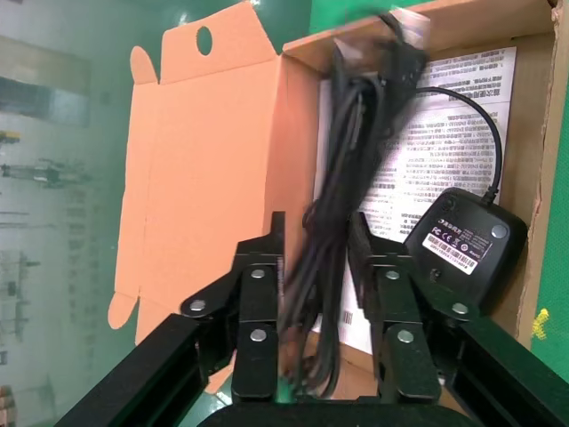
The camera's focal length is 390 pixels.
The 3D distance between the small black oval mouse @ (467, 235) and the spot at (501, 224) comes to 0.02 m.
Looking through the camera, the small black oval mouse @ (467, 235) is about 0.20 m away.
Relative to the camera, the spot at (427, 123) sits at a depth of 0.24 m.
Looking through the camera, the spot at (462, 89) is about 0.23 m away.
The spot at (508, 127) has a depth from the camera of 0.21 m.
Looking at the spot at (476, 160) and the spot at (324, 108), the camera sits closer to the spot at (476, 160).
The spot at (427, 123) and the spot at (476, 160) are 0.04 m apart.
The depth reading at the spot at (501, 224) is 0.19 m.
